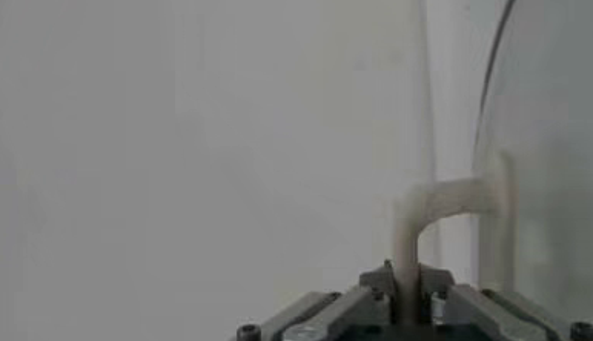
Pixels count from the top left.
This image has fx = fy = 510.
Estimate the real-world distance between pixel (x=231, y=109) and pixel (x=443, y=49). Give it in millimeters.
Approximately 191 millimeters.

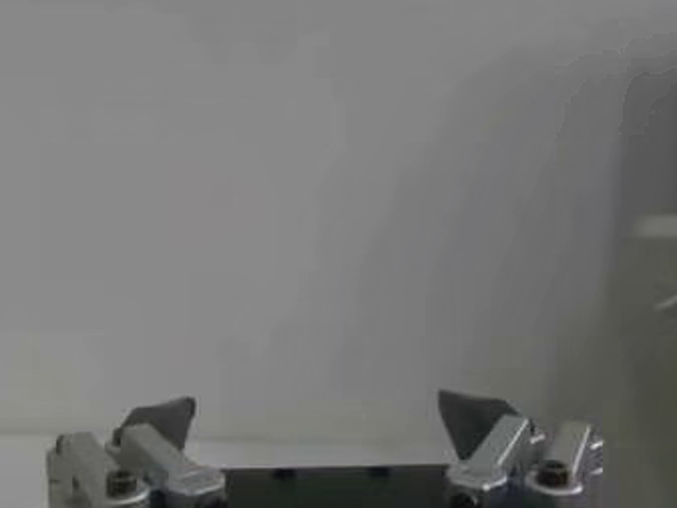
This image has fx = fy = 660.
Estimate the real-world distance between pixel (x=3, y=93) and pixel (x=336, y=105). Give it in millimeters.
Approximately 262 millimeters.

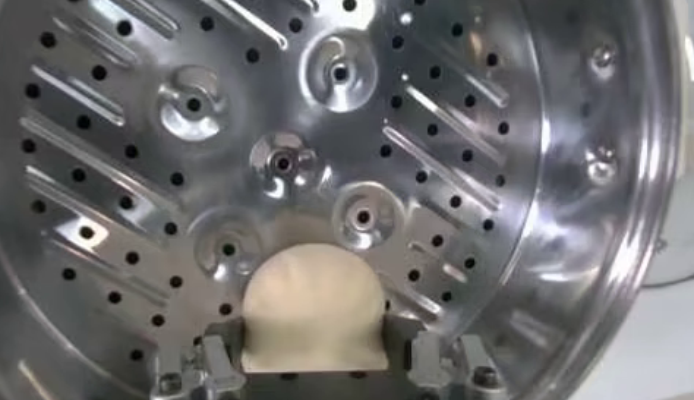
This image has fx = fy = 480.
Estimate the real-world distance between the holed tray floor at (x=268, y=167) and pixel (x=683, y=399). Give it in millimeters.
Approximately 560 millimeters.

